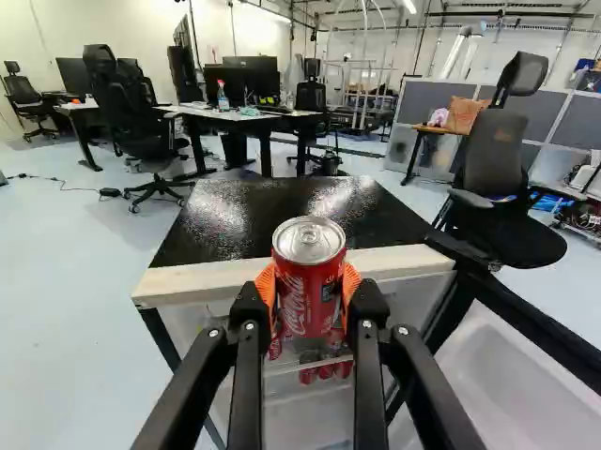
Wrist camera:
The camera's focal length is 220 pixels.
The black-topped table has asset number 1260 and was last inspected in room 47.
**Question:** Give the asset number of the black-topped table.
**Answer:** 1260

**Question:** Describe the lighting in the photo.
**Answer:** Bright indoor lighting with glare on the tabletop.

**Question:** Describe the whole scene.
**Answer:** A gripper with black arms and orange pads is in front of a black-topped table with a pale front edge, with a red Coca-Cola can between its fingers. More red cans are visible lower down, below the tabletop. Behind it is a bright workspace with desks, monitors, black office chairs and grey partition panels on a pale floor.

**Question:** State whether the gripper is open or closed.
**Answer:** The gripper is partly open, with its fingers closed around a can.

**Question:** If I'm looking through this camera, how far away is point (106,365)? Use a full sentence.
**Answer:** The range from the camera to point (106,365) is 90 cm.

